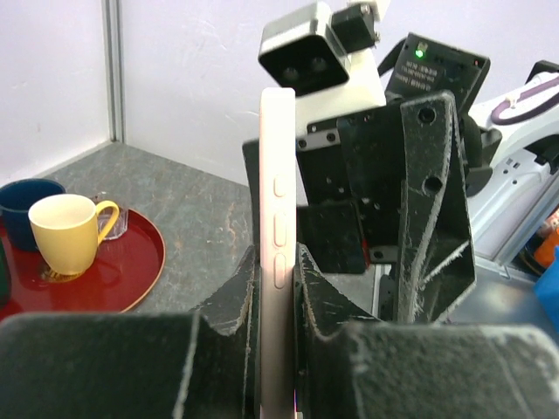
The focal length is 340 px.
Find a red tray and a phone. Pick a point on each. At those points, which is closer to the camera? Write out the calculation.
Red tray: pixel (127, 268), depth ≈ 55.3 cm
Phone: pixel (278, 166), depth ≈ 11.4 cm
Compare the depths: 11.4 < 55.3
Answer: phone
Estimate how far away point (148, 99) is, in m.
0.845
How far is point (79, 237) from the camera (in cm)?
47.6
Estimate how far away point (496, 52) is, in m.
0.615
